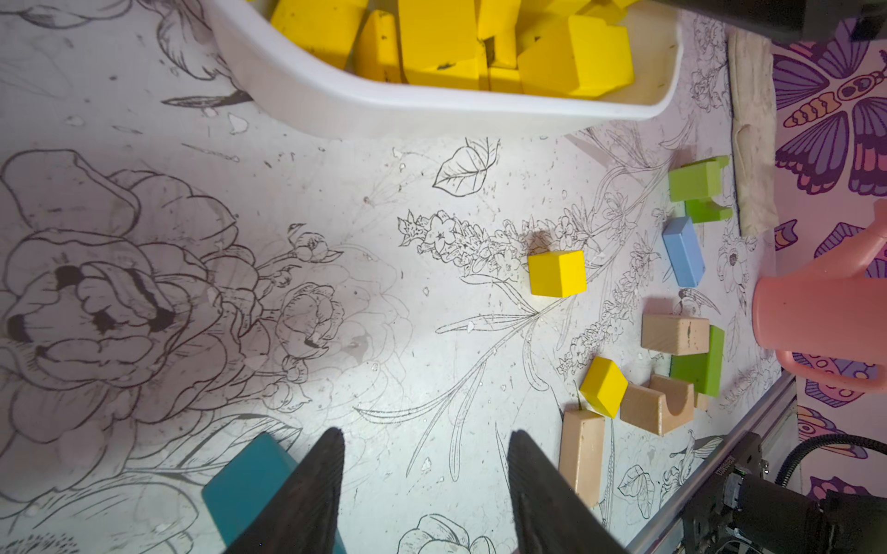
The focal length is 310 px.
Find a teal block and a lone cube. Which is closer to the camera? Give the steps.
Teal block: pixel (245, 479), depth ≈ 12.2 cm
Lone cube: pixel (557, 273), depth ≈ 19.2 cm
Compare the depths: 12.2 < 19.2
Closer to the camera: teal block
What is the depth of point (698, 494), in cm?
33.5
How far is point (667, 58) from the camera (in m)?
0.181
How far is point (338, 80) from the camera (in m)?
0.082
